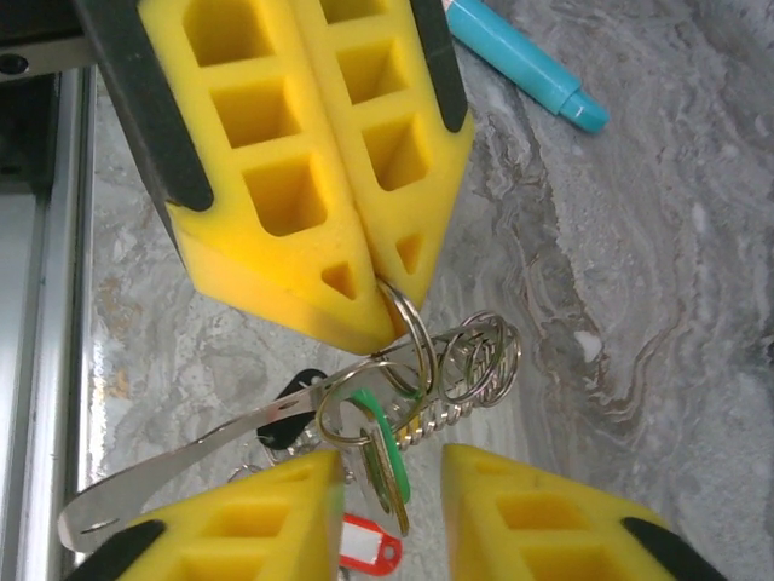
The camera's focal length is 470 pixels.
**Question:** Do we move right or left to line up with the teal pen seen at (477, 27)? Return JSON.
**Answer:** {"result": "right"}

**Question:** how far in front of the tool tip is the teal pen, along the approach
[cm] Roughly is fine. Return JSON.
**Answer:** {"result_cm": 39}

